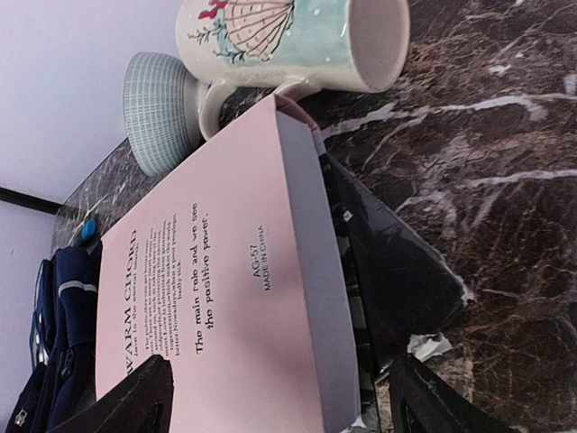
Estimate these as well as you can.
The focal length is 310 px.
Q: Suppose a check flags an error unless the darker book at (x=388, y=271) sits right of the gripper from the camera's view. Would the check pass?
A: yes
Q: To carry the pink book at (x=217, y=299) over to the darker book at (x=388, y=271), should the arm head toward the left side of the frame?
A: no
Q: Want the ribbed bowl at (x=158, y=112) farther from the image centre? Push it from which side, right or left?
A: right
